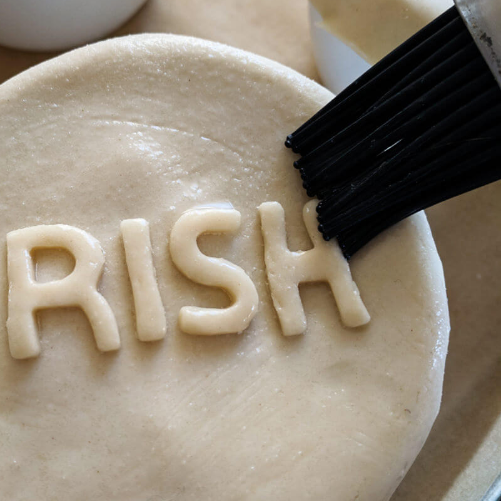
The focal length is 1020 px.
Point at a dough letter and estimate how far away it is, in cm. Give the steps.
Pixel: (55, 290)
Edges: (40, 351), (45, 225)
Span in the image = √((45 - 40)² + (351 - 225)²) = 126 px
Physical span ≈ 2.8 cm
Depth = focal length × physical span / span in the image = 1020 × 2.8 / 126 = 22.7 cm
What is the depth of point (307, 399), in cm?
22.6
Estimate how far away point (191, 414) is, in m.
0.224
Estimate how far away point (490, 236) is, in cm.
30.9
